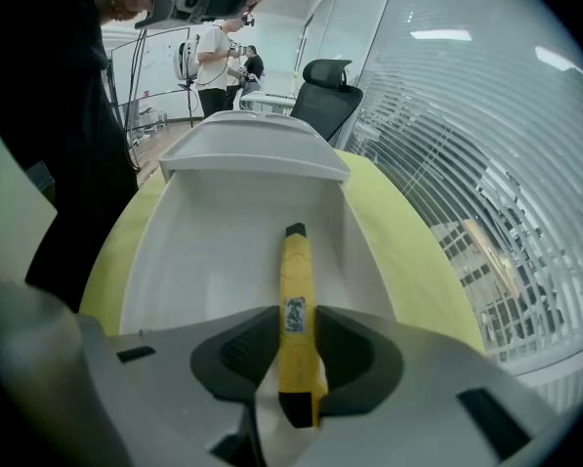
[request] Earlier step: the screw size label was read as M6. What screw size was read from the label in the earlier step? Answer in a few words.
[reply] M6
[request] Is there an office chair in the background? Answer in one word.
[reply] Yes
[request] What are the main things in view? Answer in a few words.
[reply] Gripper, yellow utility knife, white box, table, chair, blinds, people
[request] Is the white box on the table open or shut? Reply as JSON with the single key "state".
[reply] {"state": "open"}
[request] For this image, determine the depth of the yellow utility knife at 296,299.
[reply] 4.3 inches
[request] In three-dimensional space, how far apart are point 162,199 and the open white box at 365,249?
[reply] 6.5 inches
